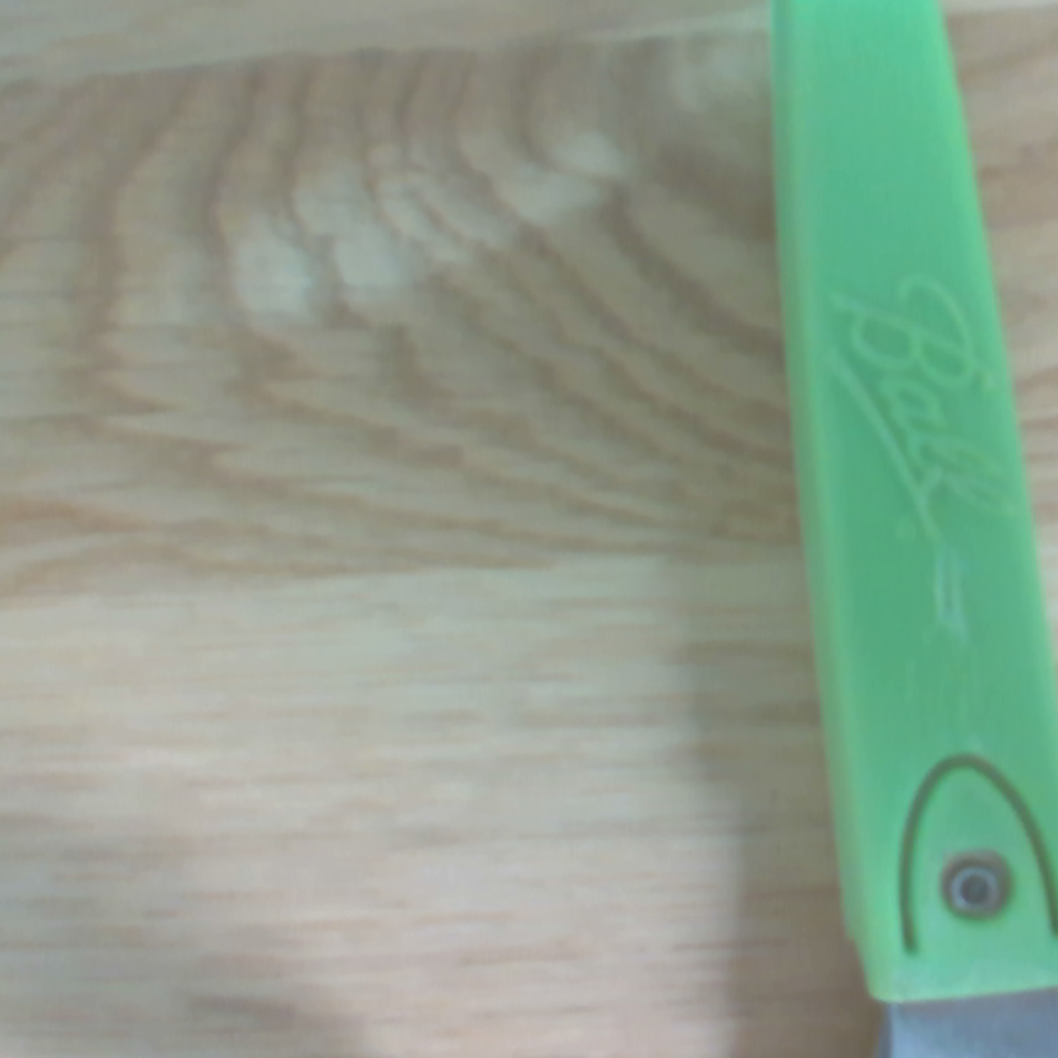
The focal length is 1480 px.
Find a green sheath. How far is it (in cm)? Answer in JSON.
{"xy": [919, 499], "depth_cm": 12.3}
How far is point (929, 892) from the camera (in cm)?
12.1
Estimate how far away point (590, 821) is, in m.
0.14
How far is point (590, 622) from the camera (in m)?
0.14
